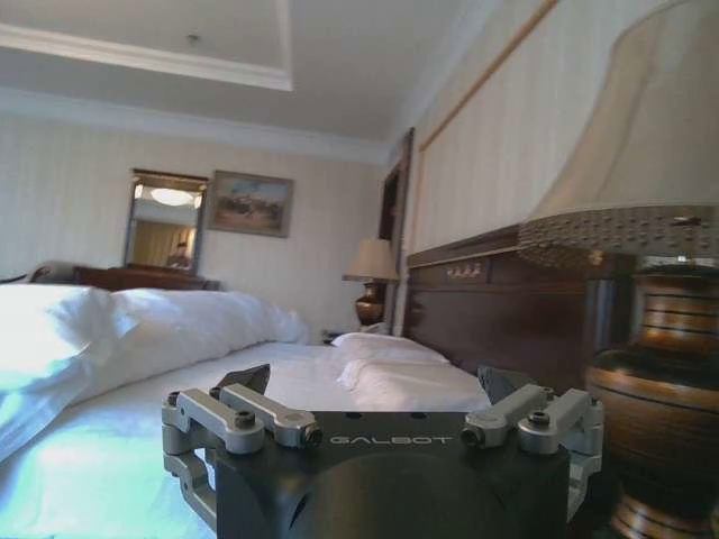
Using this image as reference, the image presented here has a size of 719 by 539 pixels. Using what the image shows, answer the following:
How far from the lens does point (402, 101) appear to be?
3411mm

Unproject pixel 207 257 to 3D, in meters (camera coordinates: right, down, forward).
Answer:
(-1.392, -0.144, 4.167)

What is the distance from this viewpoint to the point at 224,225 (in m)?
4.191

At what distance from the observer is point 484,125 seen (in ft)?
6.082

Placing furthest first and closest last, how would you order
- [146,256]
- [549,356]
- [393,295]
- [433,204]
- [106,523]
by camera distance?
[146,256] > [393,295] > [433,204] > [549,356] > [106,523]

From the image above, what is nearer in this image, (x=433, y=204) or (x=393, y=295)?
(x=433, y=204)

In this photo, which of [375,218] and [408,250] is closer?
[408,250]

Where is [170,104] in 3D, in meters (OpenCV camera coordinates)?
(-1.647, -1.506, 3.915)

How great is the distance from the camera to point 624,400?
0.527 m

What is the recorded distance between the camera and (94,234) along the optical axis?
405.8 cm

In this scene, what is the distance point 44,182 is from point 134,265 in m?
1.118

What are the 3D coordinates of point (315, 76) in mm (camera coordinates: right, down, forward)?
(-283, -1422, 3174)

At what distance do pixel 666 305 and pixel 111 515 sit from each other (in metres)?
0.963

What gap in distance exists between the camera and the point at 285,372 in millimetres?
1662

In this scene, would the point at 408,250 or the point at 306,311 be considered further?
the point at 306,311

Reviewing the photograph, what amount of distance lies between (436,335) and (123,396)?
1390 mm

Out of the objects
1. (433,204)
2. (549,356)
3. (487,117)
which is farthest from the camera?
(433,204)

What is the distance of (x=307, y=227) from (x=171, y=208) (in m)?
1.287

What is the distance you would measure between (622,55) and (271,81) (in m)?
3.188

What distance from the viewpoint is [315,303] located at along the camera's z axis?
4255 millimetres

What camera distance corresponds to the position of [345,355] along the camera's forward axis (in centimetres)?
215.8

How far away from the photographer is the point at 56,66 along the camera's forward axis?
3.384 m

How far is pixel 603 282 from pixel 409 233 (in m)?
2.137
